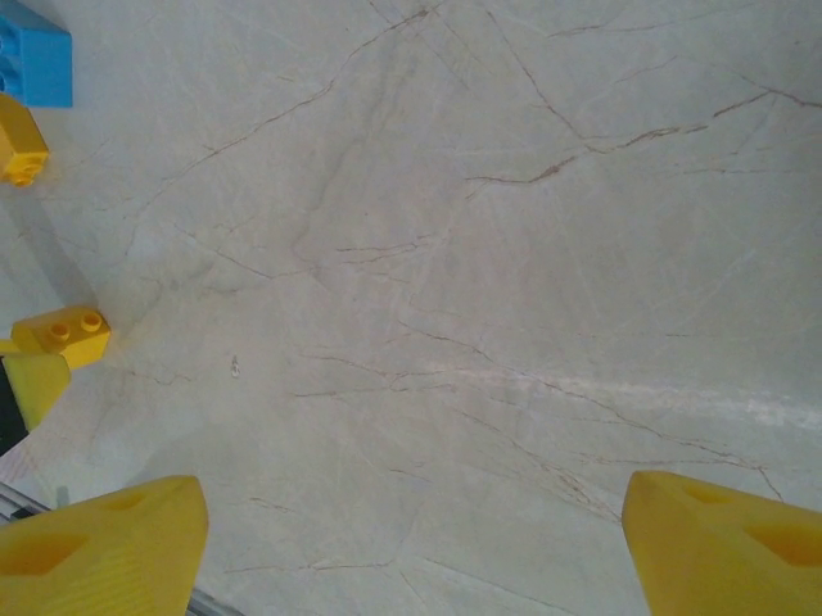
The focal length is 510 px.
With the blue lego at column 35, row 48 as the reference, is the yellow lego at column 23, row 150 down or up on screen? Down
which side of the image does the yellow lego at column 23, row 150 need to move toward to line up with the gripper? Right
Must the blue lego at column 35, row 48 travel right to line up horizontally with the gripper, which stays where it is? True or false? True
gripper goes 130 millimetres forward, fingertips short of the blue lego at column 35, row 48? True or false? True
